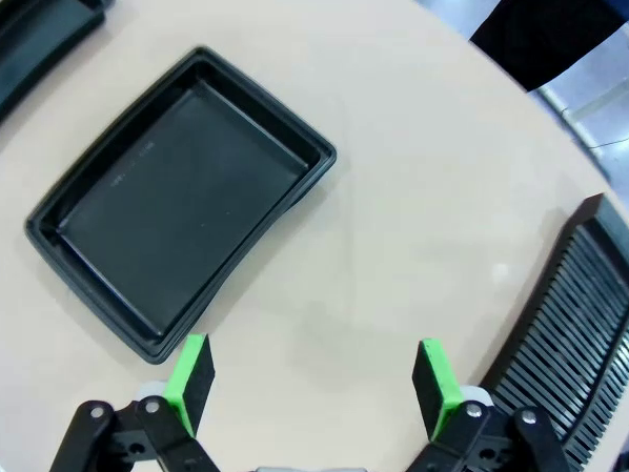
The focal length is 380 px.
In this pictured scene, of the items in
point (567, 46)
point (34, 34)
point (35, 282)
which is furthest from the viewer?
point (567, 46)

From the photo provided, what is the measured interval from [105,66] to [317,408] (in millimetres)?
326

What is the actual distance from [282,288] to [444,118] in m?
0.20

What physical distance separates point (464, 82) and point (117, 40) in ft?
1.06

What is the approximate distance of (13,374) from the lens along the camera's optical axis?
213mm

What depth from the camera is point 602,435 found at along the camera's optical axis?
0.882 feet

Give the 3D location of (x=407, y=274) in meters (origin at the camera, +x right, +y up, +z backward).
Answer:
(0.071, -0.030, -0.280)

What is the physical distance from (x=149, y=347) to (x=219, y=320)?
0.05 metres

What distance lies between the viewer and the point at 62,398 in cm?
21.9

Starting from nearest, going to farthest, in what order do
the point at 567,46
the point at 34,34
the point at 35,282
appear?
the point at 35,282 < the point at 34,34 < the point at 567,46

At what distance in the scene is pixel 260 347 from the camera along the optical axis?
0.25m

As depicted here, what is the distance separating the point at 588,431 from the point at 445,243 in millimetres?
253

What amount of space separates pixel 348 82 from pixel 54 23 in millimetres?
296

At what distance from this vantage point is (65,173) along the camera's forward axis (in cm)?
21.7

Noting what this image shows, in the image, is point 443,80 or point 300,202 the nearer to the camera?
point 300,202

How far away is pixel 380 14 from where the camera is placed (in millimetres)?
320

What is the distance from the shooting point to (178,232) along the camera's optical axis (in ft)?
0.84

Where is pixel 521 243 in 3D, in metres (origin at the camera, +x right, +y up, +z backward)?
(0.186, -0.006, -0.304)

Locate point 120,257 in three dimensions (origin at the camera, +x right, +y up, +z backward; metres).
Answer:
(-0.139, -0.015, -0.245)

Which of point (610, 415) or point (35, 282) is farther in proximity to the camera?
point (610, 415)

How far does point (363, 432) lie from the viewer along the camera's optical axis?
254 mm

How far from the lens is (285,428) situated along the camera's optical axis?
24.6 cm

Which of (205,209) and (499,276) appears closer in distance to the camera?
(205,209)
